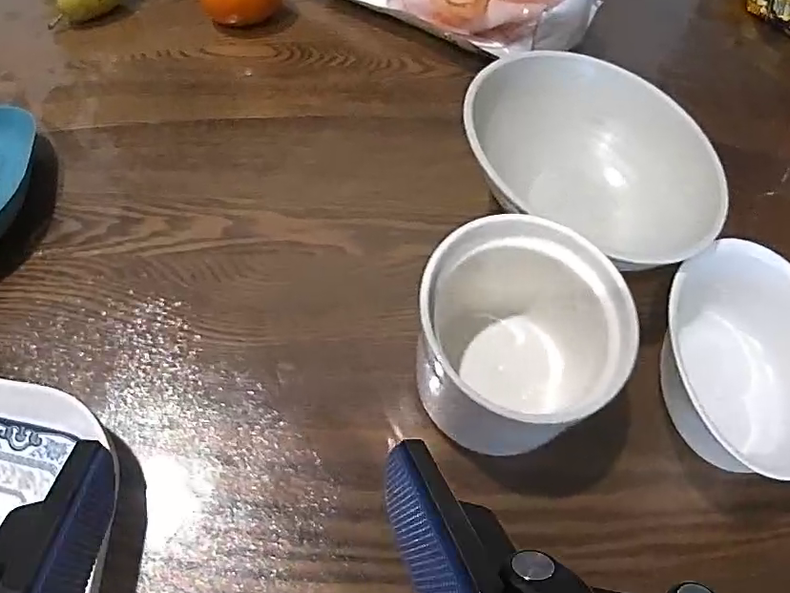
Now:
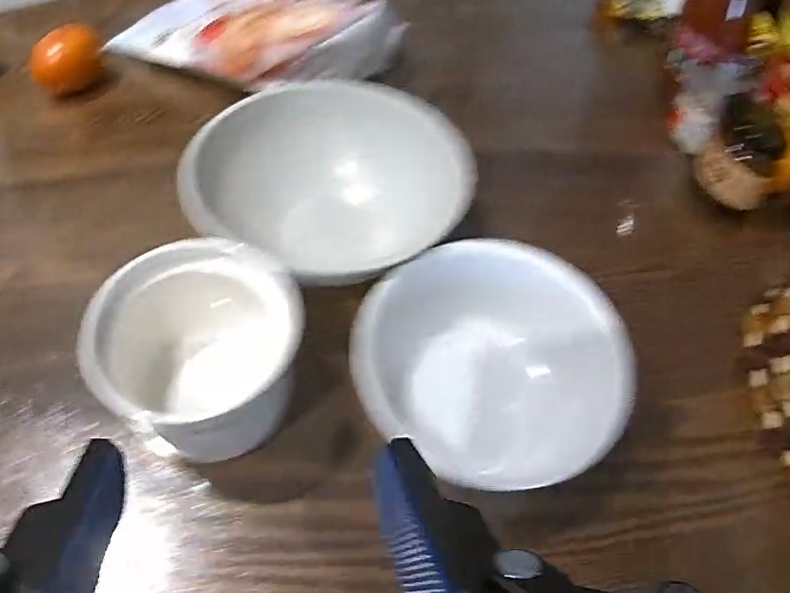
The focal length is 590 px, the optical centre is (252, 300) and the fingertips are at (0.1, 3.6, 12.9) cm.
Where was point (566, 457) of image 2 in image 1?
out of view
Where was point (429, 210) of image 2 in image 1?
[685, 200]
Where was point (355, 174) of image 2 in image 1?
[604, 152]
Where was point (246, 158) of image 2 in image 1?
[498, 120]
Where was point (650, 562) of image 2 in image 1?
out of view
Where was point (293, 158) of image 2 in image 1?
[540, 128]
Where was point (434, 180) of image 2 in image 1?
[690, 170]
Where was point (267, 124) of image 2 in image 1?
[518, 90]
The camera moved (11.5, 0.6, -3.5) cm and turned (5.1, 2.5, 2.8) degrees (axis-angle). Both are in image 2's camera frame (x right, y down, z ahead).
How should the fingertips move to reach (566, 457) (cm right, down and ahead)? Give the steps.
In image 1: out of view, so can't triangulate
Depth ~ 20.1 cm
Right of the camera ~ 12.2 cm
Down from the camera ~ 6.1 cm
Offset = (right, down, depth) - fingertips = (12.2, 6.1, 20.1) - (0.1, 3.6, 12.9) = (12.1, 2.5, 7.2) cm
Would the fingertips close on that exact spot? no
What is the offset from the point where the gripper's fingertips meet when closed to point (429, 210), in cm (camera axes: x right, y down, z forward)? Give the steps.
In image 1: (685, 200)
Lens distortion: too large to triangulate
Depth ~ 28.3 cm
Right of the camera ~ 8.8 cm
Down from the camera ~ -4.5 cm
Offset = (right, down, depth) - fingertips = (8.8, -4.5, 28.3) - (0.1, 3.6, 12.9) = (8.7, -8.1, 15.4) cm
Would the fingertips close on that exact spot? no
